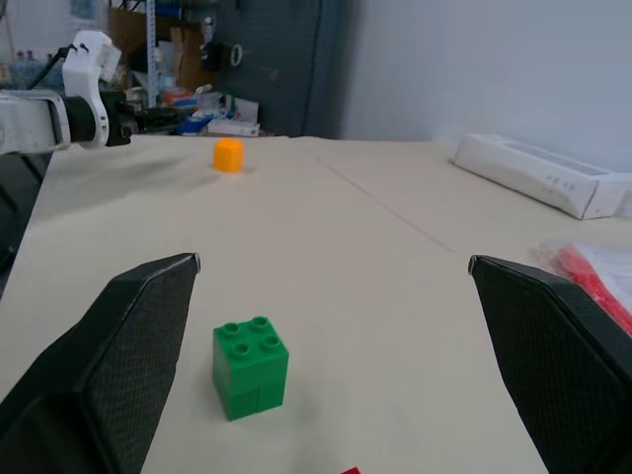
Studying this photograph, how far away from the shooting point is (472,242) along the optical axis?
0.435 meters

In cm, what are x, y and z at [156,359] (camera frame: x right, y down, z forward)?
(-3.0, 2.4, 7.4)

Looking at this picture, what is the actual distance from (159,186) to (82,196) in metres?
0.081

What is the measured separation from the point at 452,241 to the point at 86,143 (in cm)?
40.6

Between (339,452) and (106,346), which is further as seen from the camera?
(339,452)

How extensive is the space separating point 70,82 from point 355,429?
41.5cm

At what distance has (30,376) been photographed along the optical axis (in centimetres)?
5.6

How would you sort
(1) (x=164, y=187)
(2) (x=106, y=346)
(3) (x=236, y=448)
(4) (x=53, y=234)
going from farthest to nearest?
1. (1) (x=164, y=187)
2. (4) (x=53, y=234)
3. (3) (x=236, y=448)
4. (2) (x=106, y=346)

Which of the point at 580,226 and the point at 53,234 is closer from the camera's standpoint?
the point at 53,234

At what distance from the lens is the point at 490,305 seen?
92mm

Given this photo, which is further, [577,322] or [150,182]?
[150,182]

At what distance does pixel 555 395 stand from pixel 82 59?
46.8cm

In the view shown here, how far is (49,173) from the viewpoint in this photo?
44.5 cm

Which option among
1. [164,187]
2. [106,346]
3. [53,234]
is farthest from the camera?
[164,187]

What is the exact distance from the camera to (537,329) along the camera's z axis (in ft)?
0.241

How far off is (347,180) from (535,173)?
1.040ft

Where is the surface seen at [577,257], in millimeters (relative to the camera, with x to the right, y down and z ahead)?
(259, 22, 383)

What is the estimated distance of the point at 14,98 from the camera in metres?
0.343

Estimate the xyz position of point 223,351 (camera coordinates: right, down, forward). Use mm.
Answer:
(-44, 57, 190)

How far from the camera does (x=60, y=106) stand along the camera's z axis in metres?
0.366

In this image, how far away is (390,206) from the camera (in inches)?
19.78

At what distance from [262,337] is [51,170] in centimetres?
40.0

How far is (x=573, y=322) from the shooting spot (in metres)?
0.065
